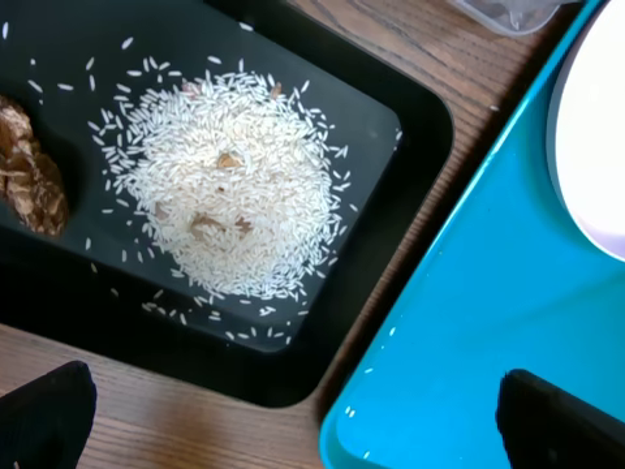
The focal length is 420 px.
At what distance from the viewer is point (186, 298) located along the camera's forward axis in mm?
245

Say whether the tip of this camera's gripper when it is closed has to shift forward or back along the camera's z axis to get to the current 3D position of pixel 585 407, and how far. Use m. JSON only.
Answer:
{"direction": "back", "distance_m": 0.020}

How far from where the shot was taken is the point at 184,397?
264 mm

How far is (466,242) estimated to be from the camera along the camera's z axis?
0.878 feet

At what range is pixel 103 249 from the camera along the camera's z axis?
8.98 inches

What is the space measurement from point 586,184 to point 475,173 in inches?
3.16

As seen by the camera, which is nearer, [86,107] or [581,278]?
[86,107]

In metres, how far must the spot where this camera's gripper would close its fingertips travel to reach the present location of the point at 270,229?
0.15

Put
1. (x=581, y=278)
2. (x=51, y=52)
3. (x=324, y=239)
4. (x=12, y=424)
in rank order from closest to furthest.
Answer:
(x=12, y=424) < (x=51, y=52) < (x=324, y=239) < (x=581, y=278)

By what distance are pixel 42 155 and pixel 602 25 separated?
0.972ft

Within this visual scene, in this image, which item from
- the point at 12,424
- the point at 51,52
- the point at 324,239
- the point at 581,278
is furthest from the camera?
the point at 581,278

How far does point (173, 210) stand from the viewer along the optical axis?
22.5 centimetres

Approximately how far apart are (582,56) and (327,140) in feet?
0.48

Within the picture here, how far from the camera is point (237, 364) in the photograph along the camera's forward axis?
249mm

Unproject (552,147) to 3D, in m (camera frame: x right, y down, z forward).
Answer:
(0.137, -0.050, 0.245)

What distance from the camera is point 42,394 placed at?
75 millimetres

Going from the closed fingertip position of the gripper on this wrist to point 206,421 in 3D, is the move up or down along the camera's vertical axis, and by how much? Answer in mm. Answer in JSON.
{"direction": "down", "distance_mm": 88}

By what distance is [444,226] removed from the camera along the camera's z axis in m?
0.25

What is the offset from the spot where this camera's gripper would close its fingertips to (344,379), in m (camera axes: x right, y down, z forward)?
(0.025, 0.063, 0.189)

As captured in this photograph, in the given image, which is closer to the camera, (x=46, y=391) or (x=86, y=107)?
(x=46, y=391)

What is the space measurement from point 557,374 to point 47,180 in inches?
13.90

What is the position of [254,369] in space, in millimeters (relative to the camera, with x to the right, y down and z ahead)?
(-35, 81, 253)

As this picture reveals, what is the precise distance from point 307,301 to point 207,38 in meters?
0.16

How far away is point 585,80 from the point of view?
0.24 m

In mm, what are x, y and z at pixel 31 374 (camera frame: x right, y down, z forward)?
(-166, 83, 242)

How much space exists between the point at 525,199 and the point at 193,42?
213 mm
